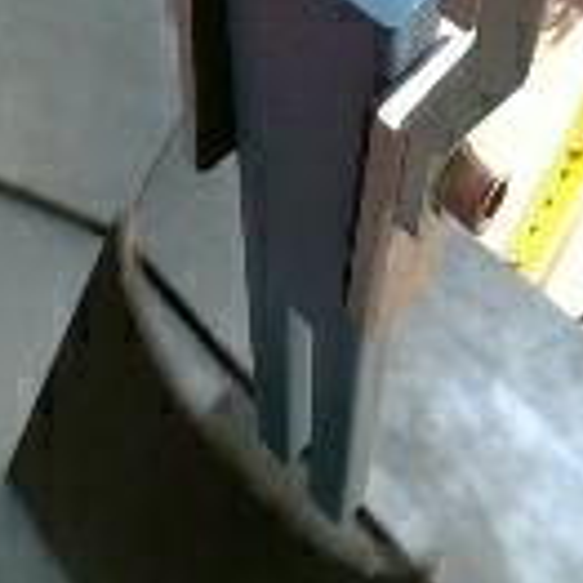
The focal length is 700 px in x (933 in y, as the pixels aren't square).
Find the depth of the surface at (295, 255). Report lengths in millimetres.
160
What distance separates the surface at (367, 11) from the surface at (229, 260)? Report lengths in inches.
15.4
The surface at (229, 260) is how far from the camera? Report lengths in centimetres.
49.9
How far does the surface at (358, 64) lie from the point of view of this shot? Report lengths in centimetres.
11.8
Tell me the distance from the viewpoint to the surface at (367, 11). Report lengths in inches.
4.4
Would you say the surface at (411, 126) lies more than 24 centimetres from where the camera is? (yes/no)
No.
